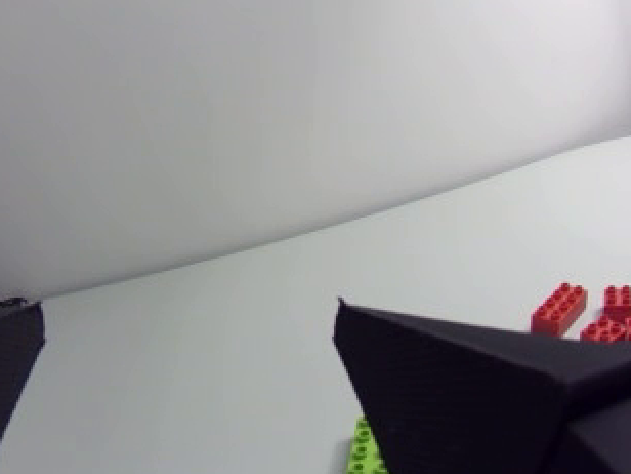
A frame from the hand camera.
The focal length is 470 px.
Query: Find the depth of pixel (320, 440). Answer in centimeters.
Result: Roughly 33.2 cm.
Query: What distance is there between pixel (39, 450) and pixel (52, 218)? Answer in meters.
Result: Roughly 0.484 m in a straight line.
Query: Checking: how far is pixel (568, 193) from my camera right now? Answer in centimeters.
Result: It's 67.9 cm away.
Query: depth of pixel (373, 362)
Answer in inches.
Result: About 3.9 in from the camera.
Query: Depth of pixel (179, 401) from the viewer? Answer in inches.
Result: 16.0 in.
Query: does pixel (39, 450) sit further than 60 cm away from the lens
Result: no
